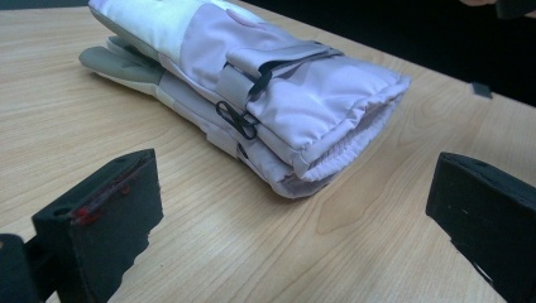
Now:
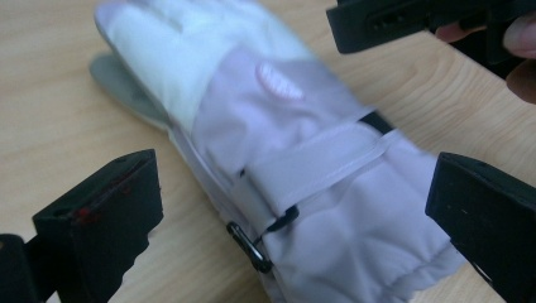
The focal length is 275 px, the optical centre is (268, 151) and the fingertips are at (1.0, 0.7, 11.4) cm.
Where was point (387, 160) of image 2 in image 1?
[333, 59]
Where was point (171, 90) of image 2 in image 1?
[160, 32]
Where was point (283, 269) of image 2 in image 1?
[267, 117]
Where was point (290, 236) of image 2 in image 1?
[268, 96]
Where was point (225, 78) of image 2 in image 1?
[204, 16]
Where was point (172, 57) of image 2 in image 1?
[159, 12]
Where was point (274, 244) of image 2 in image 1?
[258, 106]
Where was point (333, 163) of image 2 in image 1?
[294, 51]
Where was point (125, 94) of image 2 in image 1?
[115, 66]
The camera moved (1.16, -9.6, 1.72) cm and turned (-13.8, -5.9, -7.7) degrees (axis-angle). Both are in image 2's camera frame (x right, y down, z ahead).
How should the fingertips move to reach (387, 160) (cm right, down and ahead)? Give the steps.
In image 1: (333, 59)
Lens distortion: small
Corrected for the turn = (333, 59) rotated by (13.8, 5.9, 7.7) degrees = (392, -14)
Shift in y = -14 - 160 = -174 px
Pixels from centre = -14 - 151 = -165 px
Depth = (focal length * move down - pixels from centre * move ahead) / shift = (275 * (-9.6) - (-165) * 1.72) / (-174) = (-2640 - (-283.8)) / (-174) = -2356.2 / (-174) = 13.5 cm
Right of the camera = (x - centre x) * depth / focal length = (387 - 268) * 13.5 / 275 = 5.8 cm
Down from the camera = (y - centre y) * depth / focal length = (160 - 151) * 13.5 / 275 = 0.4 cm
From the fingertips = (right, down, depth) - fingertips = (5.8, 0.4, 13.5) - (1.0, 0.7, 11.4) = (4.8, -0.3, 2.1) cm
Is that point where the fingertips would close? no
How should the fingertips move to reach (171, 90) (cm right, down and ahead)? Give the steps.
In image 1: (160, 32)
Lens distortion: small
Corrected for the turn = (160, 32) rotated by (13.8, 5.9, 7.7) degrees = (201, -66)
Shift in y = -66 - 90 = -156 px
Pixels from centre = -66 - 151 = -217 px
Depth = (focal length * move down - pixels from centre * move ahead) / shift = (275 * (-9.6) - (-217) * 1.72) / (-156) = (-2640 - (-373.24)) / (-156) = -2266.76 / (-156) = 14.5 cm
Right of the camera = (x - centre x) * depth / focal length = (171 - 268) * 14.5 / 275 = -5.1 cm
Down from the camera = (y - centre y) * depth / focal length = (90 - 151) * 14.5 / 275 = -3.2 cm
From the fingertips = (right, down, depth) - fingertips = (-5.1, -3.2, 14.5) - (1.0, 0.7, 11.4) = (-6.1, -3.9, 3.1) cm
Is that point where the fingertips would close? no
